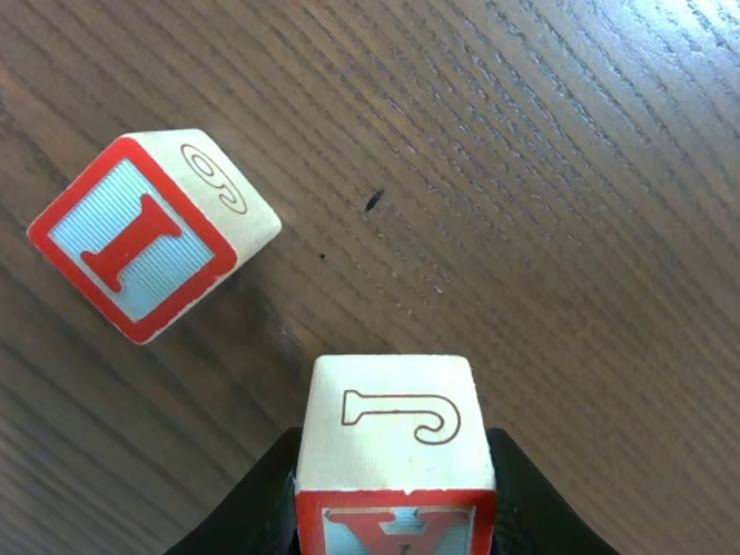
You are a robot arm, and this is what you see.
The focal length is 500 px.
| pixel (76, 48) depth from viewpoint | 4.4 in |
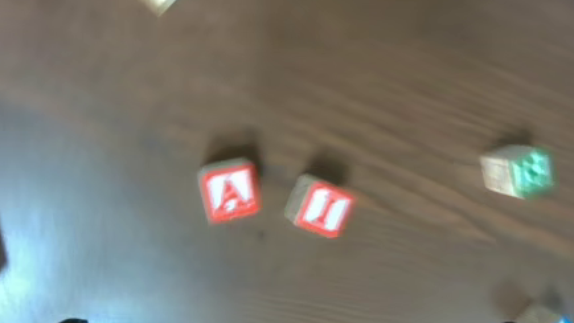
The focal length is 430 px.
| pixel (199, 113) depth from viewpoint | 10.9 in |
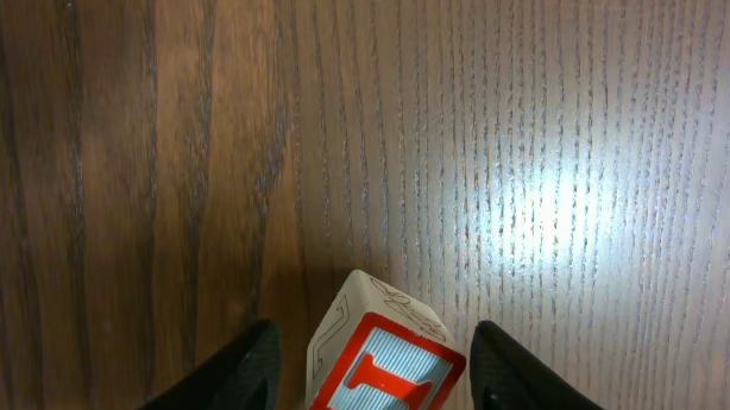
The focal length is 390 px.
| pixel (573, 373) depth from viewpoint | 5.2 in |
